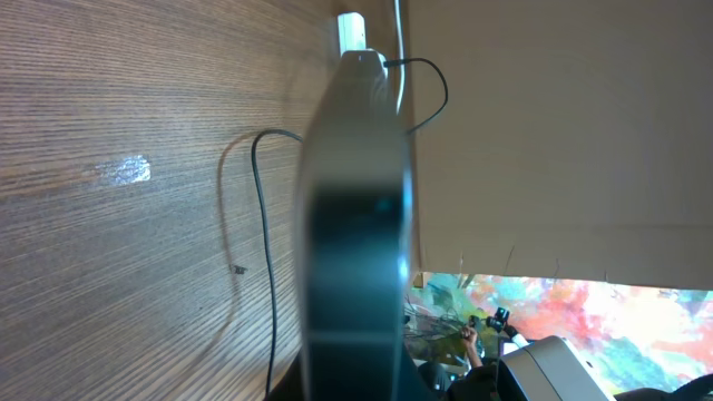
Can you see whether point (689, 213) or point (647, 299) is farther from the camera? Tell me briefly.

Point (647, 299) is further.

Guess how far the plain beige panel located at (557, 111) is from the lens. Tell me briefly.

I'd say 784mm.

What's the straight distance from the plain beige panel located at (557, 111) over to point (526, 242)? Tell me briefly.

The distance is about 310mm.

